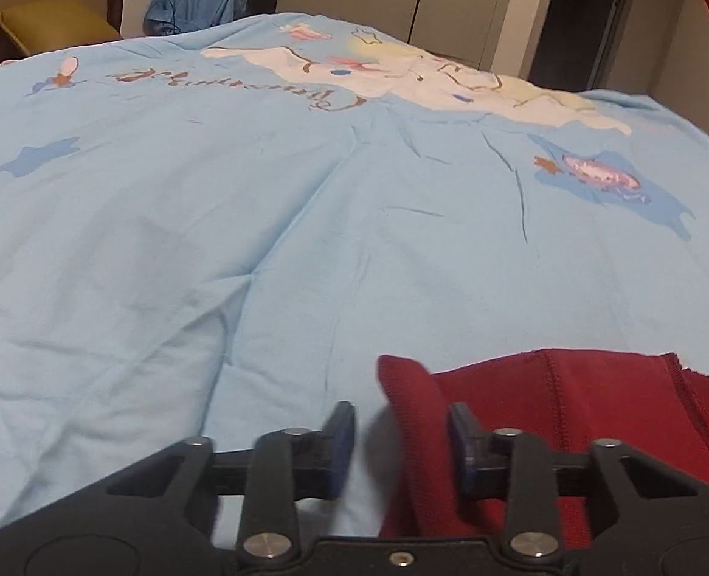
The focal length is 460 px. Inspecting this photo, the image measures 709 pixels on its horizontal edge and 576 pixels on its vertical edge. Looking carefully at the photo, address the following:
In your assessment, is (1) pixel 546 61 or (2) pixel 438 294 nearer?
(2) pixel 438 294

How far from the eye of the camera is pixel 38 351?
17.4cm

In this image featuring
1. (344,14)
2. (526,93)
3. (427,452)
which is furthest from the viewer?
(344,14)

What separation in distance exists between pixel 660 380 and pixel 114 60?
0.91 meters

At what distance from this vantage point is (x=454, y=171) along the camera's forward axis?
448mm

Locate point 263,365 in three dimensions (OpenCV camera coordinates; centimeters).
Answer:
(-4.2, 3.5, 20.4)

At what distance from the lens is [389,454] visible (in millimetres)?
176

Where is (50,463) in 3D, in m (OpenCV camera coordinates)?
(-0.114, 0.062, 0.131)

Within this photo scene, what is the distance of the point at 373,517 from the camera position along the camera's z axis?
153mm

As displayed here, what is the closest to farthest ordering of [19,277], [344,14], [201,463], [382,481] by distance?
[201,463] → [382,481] → [19,277] → [344,14]

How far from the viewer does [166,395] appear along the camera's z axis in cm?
16.9

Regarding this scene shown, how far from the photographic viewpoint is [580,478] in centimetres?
8.7

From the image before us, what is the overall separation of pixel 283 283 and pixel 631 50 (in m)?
4.06

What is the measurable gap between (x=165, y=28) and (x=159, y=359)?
243.5cm

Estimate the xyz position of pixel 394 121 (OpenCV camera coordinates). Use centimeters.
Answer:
(4.8, -21.8, 57.0)

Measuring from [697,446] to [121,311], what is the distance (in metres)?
0.30

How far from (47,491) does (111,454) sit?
30mm

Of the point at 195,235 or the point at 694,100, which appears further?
the point at 694,100

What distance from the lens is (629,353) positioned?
0.23m

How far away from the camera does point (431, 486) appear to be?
0.424 feet

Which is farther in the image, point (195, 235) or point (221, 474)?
point (195, 235)

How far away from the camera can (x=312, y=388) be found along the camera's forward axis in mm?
199

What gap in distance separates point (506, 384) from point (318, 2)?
8.866 ft
